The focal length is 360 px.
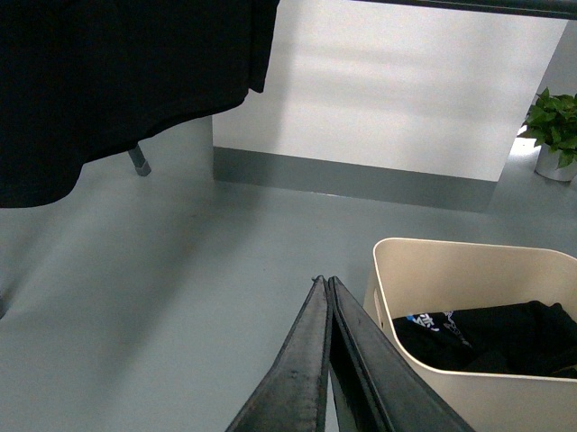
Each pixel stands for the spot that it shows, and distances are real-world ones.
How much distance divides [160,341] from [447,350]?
0.517 m

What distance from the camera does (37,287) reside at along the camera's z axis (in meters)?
0.751

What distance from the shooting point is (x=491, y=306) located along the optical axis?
68.8 cm

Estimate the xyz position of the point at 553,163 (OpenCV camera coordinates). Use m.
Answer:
(1.005, -0.220, 1.352)

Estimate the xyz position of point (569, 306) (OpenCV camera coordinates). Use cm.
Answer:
(49.1, 14.9, 62.3)

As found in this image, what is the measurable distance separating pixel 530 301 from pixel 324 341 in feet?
2.445

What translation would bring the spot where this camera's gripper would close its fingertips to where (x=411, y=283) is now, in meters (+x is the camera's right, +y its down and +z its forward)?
(0.218, 0.098, 0.563)

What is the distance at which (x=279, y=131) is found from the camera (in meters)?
1.095

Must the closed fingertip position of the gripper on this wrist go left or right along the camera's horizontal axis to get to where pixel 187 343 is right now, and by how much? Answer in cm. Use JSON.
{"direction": "left", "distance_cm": 19.9}

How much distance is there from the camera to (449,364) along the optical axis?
1.962ft

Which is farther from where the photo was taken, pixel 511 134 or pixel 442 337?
pixel 511 134

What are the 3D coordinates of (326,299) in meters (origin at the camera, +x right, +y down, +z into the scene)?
(0.009, 0.018, 0.085)

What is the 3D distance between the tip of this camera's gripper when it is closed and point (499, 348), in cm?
66.9

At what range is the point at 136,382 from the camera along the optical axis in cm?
59.8

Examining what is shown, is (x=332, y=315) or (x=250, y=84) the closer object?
(x=332, y=315)

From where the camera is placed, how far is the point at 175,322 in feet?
2.335

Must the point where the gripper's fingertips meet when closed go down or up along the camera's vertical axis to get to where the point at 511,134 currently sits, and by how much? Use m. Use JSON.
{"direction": "up", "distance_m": 0.260}

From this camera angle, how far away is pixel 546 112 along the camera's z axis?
4.247ft

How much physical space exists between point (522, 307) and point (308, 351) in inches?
29.30

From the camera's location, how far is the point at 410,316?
2.242 ft

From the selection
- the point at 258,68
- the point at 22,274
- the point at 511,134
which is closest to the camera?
the point at 258,68

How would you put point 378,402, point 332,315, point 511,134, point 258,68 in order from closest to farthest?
point 378,402 → point 332,315 → point 258,68 → point 511,134

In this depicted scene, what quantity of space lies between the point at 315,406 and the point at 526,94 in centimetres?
112.8

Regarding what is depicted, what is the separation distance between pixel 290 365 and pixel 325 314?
1.8cm

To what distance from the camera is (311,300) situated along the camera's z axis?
0.085 m

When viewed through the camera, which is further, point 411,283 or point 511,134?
point 511,134
